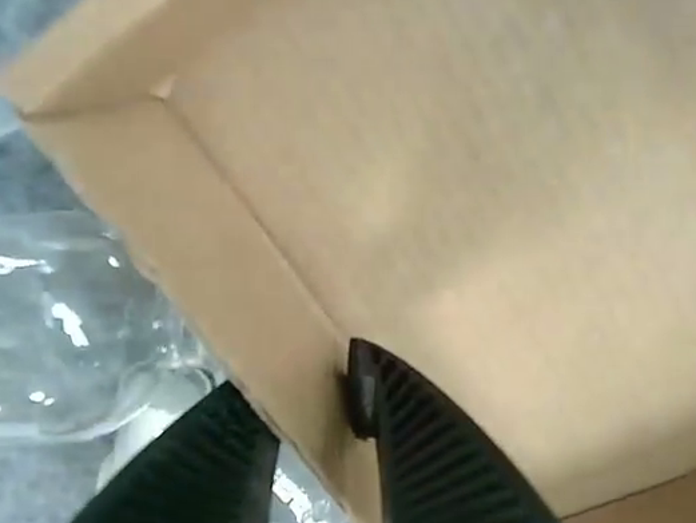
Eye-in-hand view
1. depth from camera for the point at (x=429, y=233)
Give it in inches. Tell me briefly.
From the lens, the point at (x=429, y=233) is about 5.0 inches away.
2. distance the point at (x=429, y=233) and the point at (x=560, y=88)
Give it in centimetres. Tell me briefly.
Going straight from the point at (x=429, y=233) to the point at (x=560, y=88) covers 3.8 centimetres.
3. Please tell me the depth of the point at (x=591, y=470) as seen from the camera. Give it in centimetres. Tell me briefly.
The camera sees the point at (x=591, y=470) at a depth of 15.6 centimetres.
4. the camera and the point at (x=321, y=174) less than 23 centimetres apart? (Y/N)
Y.
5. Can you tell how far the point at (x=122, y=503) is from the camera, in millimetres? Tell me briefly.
The distance from the camera to the point at (x=122, y=503) is 84 millimetres.
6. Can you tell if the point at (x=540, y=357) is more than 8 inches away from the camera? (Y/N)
N.
